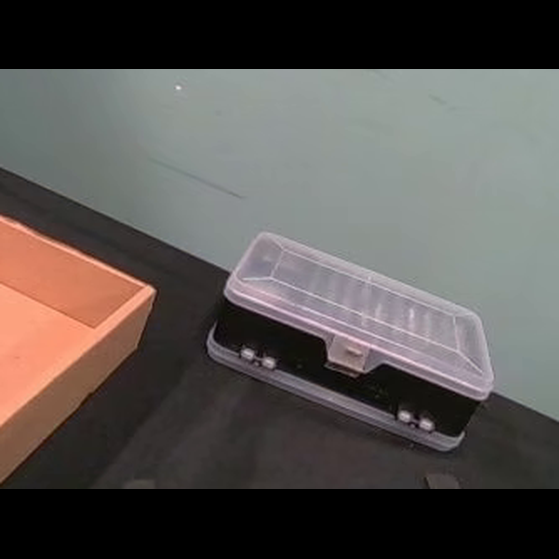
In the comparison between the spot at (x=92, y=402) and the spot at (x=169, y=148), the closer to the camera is the spot at (x=92, y=402).
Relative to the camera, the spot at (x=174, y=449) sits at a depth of 307mm.
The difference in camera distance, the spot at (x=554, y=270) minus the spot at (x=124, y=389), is 346mm.
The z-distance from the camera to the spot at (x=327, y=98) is 677mm.
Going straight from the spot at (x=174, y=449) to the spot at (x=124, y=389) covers 45mm.
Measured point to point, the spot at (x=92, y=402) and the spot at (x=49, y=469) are 49mm apart.
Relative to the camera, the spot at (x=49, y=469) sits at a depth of 270mm.
